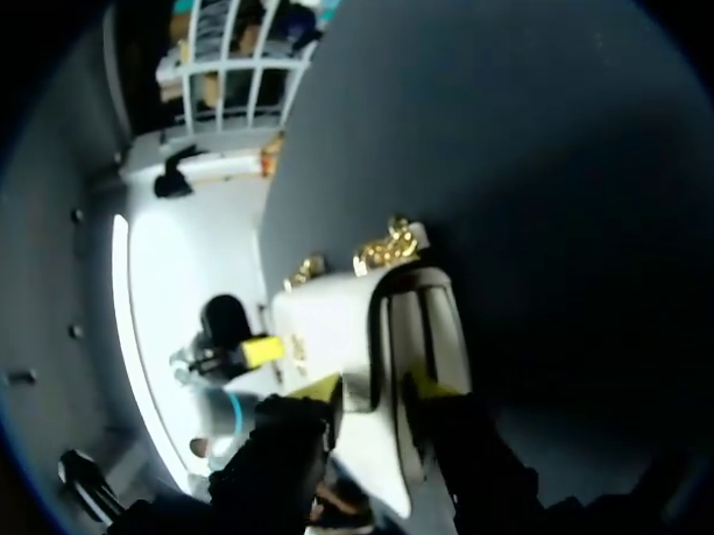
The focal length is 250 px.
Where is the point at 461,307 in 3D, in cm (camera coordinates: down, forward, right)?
(1.9, 10.9, 5.0)

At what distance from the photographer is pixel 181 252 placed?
224.2cm

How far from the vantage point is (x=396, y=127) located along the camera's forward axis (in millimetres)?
130

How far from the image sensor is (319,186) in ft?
0.83

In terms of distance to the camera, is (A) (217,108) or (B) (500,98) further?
(A) (217,108)

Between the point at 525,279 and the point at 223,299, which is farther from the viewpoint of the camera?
the point at 223,299

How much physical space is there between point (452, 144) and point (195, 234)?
2.96 m

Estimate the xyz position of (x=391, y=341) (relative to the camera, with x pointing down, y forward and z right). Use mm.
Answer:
(29, 95, 14)

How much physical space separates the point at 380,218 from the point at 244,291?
2616mm

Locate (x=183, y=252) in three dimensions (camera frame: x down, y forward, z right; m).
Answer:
(-0.188, 2.255, -1.921)

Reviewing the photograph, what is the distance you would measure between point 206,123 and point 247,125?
71.2 centimetres

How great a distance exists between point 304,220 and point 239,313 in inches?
6.61

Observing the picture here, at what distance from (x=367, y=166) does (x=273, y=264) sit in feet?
1.72

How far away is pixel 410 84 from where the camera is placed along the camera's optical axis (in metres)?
0.11

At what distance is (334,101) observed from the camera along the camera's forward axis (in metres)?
0.20

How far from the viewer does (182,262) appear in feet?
7.31

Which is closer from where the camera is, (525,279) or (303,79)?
(525,279)

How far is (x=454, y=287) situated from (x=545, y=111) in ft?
0.29

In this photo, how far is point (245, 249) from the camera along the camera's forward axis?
2578 mm

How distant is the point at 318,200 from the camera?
0.26 meters

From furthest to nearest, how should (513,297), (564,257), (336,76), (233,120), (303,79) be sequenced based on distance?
(233,120) → (303,79) → (336,76) → (513,297) → (564,257)

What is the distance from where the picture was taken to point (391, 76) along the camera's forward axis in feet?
0.40

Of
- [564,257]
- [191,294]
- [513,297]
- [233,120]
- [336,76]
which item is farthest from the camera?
[233,120]
